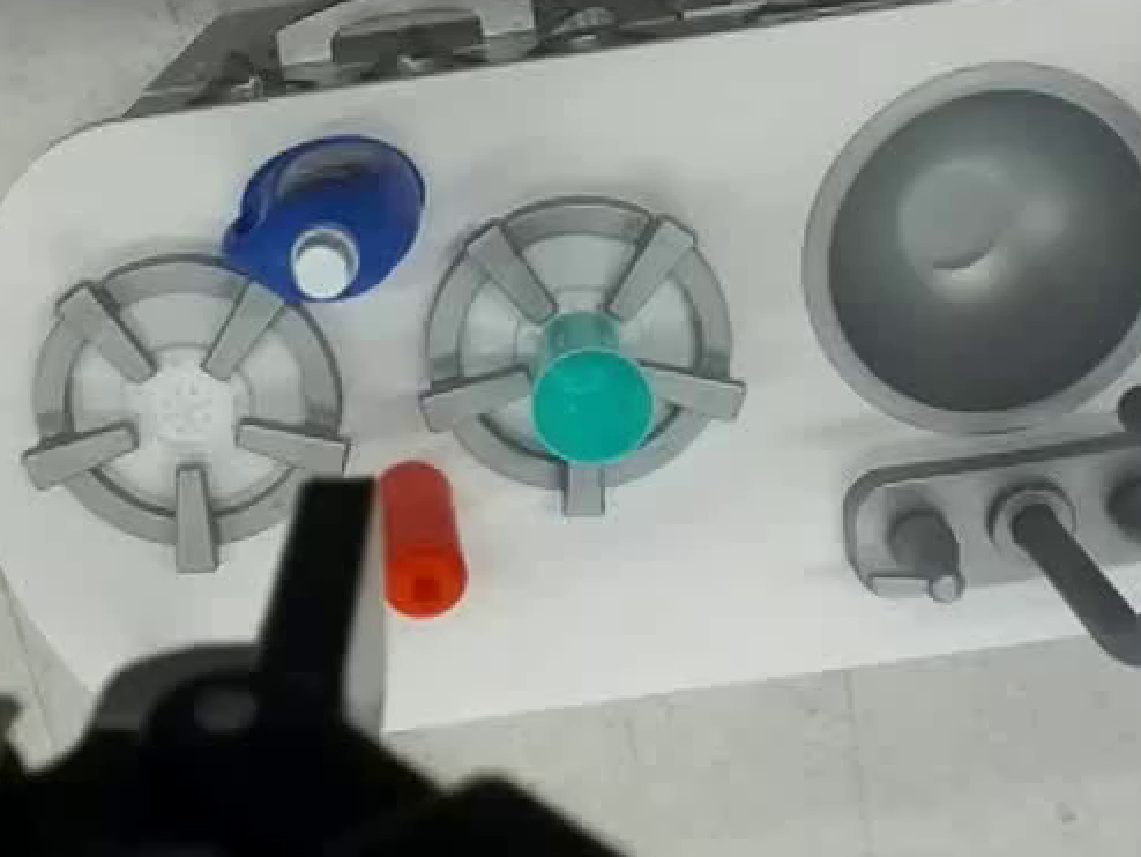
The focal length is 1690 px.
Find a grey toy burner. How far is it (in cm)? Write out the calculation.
Position in the image: (580, 250)
Opposite edges: (453, 433), (703, 252)
Apparent span = sqrt((703 - 453)^2 + (433 - 252)^2) = 309 px
Physical span ≈ 13.2 cm
Depth = focal length * physical span / apparent span = 1690 * 13.2 / 309 = 72.2 cm
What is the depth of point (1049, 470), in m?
0.762
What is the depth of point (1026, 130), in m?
0.733
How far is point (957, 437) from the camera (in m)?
0.761
